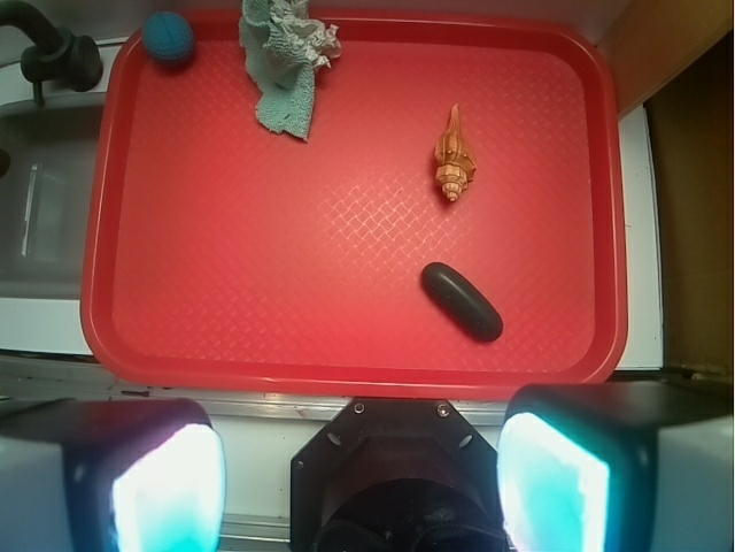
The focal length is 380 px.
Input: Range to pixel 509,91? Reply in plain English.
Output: About 11.8 in.
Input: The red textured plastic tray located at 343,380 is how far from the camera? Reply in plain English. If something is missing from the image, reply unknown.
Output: About 10.7 in.
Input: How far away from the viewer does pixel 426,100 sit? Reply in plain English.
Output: Depth: 11.8 in.
